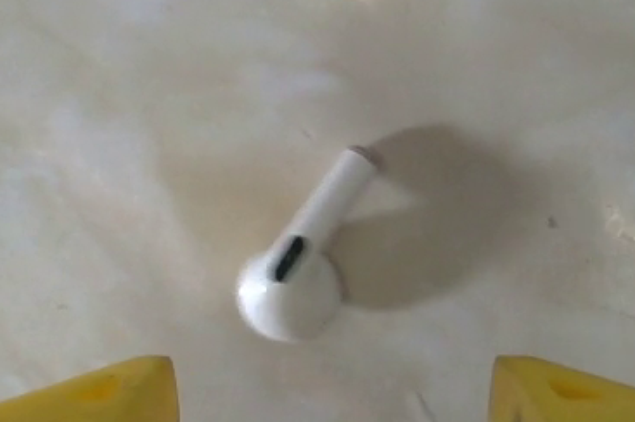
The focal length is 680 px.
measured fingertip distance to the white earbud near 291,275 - 2.6 cm.
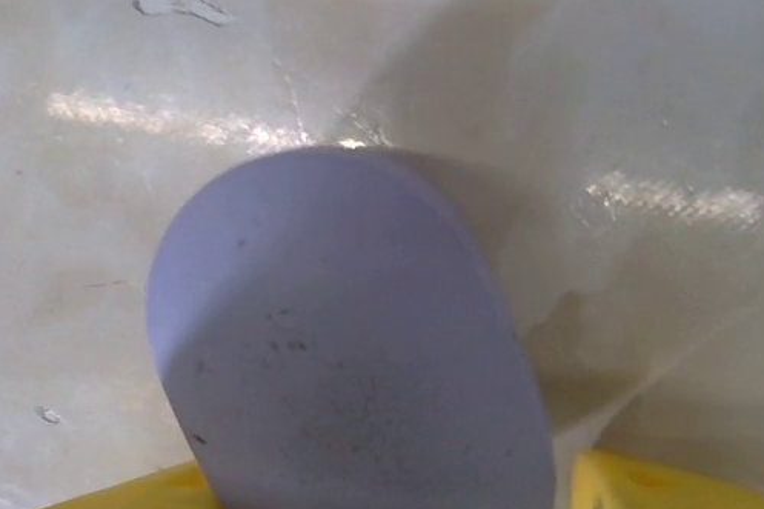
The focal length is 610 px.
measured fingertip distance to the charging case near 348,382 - 3.3 cm.
